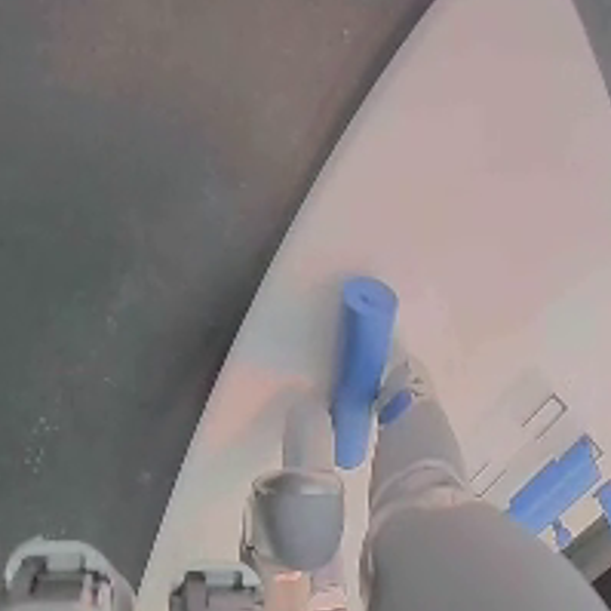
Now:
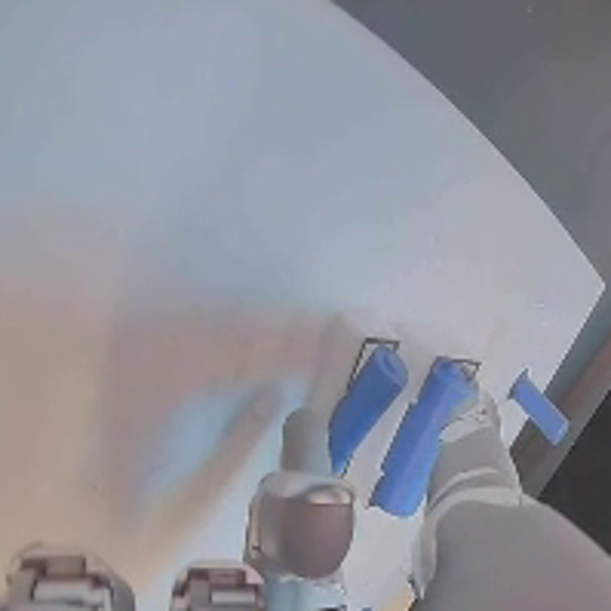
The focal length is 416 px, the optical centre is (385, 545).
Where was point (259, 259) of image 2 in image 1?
[518, 292]
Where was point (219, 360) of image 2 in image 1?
[462, 348]
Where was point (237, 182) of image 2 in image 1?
[534, 233]
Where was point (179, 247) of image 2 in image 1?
[486, 252]
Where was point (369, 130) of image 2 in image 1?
[608, 244]
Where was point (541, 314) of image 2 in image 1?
out of view
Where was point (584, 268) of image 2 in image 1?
out of view
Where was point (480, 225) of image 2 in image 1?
out of view
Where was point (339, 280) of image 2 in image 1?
[548, 337]
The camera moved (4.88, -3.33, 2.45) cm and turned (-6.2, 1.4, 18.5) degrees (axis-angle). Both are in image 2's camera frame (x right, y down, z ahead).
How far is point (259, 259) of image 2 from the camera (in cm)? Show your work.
In image 1: (518, 292)
Lens distortion: too large to triangulate
Estimated depth ≈ 9.6 cm
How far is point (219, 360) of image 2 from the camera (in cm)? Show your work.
In image 1: (462, 348)
Lens distortion: too large to triangulate
Estimated depth ≈ 10.7 cm
